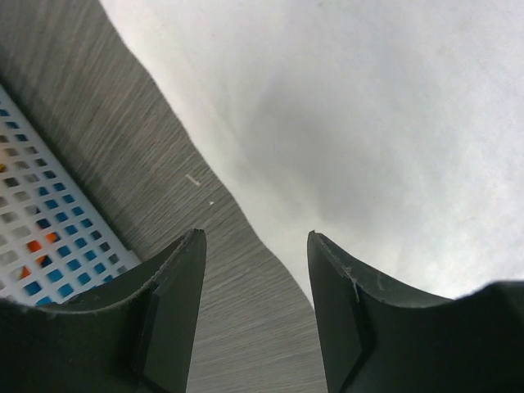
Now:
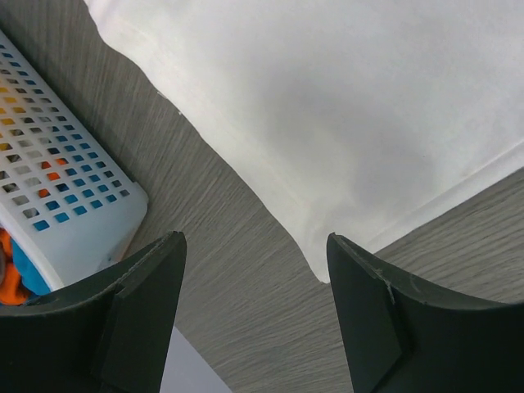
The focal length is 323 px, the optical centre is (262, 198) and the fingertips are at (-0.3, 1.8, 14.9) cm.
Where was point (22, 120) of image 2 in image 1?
[6, 183]
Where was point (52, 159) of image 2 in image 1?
[42, 236]
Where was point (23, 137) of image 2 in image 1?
[8, 208]
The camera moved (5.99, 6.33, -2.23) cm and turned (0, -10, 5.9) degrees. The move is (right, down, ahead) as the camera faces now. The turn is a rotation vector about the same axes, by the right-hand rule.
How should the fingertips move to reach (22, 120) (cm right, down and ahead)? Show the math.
Match in image 1: (6, 183)
Lens distortion: small
With the camera's turn undone = (6, 183) rotated by (0, 10, -5.9) degrees = (87, 205)
Parallax in y = 205 - 120 = 85 px
Pixels from centre = 205 - 198 = 7 px
Depth = (focal length * move down - pixels from centre * move ahead) / parallax = (323 * 6.33 - 7 * (-2.23)) / 85 = (2044.59 - (-15.61)) / 85 = 2060.2 / 85 = 24.2 cm
Right of the camera ≈ -18.3 cm
Down from the camera ≈ -5.9 cm
Offset = (right, down, depth) - fingertips = (-18.3, -5.9, 24.2) - (-0.3, 1.8, 14.9) = (-18.0, -7.7, 9.3) cm
If I closed now, would that point be between the fingertips? no
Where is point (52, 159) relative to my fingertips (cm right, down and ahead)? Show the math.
Match in image 1: (42, 236)
Lens distortion: small
With the camera's turn undone = (42, 236) rotated by (0, 10, -5.9) degrees = (121, 250)
Parallax in y = 250 - 159 = 91 px
Pixels from centre = 250 - 198 = 52 px
Depth = (focal length * move down - pixels from centre * move ahead) / parallax = (323 * 6.33 - 52 * (-2.23)) / 91 = (2044.59 - (-115.96)) / 91 = 2160.55 / 91 = 23.7 cm
Right of the camera ≈ -15.6 cm
Down from the camera ≈ -2.9 cm
Offset = (right, down, depth) - fingertips = (-15.6, -2.9, 23.7) - (-0.3, 1.8, 14.9) = (-15.3, -4.7, 8.8) cm
If I closed now, would that point be between the fingertips? no
